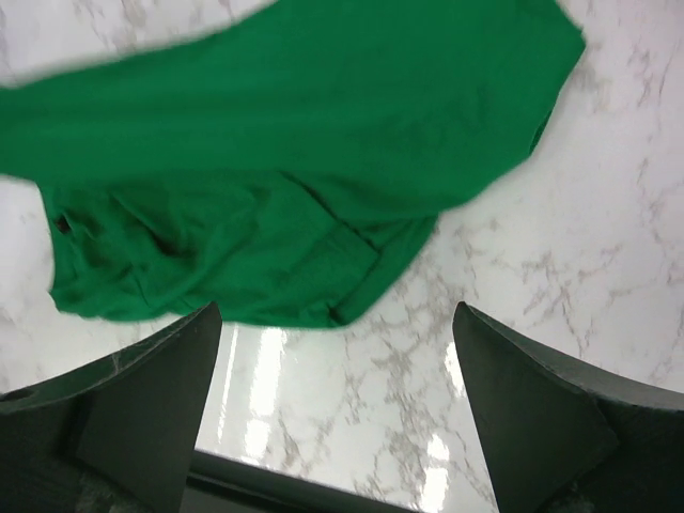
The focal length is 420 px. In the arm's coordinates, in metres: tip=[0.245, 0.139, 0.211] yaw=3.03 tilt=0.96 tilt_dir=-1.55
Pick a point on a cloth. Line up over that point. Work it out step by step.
Cloth: at (262, 168)
Where the gripper would land: (384, 301)
Error right in the image ~ -0.105 m
Error up in the image ~ 0.117 m
Image right, in the arm's axes = (cos(yaw), sin(yaw)) = (cos(3.03), sin(3.03)) = (-0.994, 0.111)
Image up, in the arm's axes = (-sin(yaw), cos(yaw)) = (-0.111, -0.994)
Move = error right * image right + error up * image up = -0.105 * (-0.994, 0.111) + 0.117 * (-0.111, -0.994) = (0.091, -0.128) m
Goal = tip + move = (0.245, 0.139) + (0.091, -0.128) = (0.336, 0.011) m
Length of the move = sqrt(0.091**2 + (-0.128)**2) = 0.157 m
Lined up already (within 0.02 m)? 0.157 >= 0.02, so no
